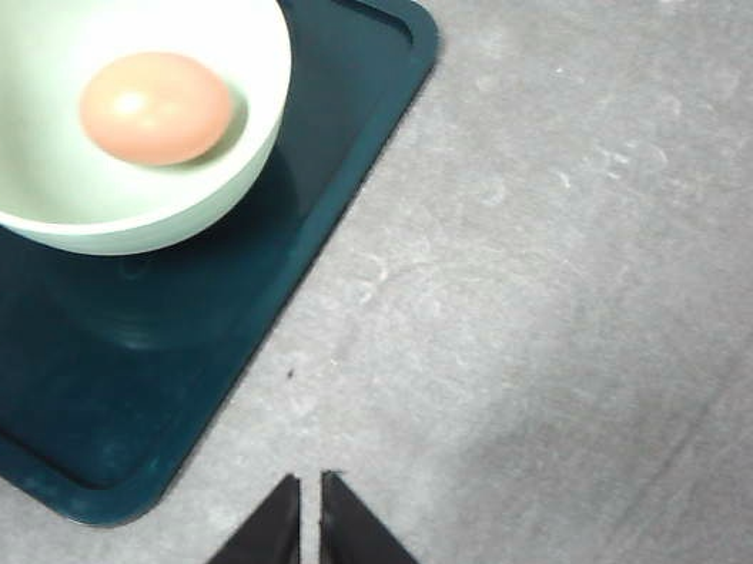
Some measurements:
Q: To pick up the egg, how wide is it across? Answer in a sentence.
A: The real-world width of the egg is close to 4.3 centimeters.
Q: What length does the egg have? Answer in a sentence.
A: The actual length of the egg is close to 6.1 centimeters.
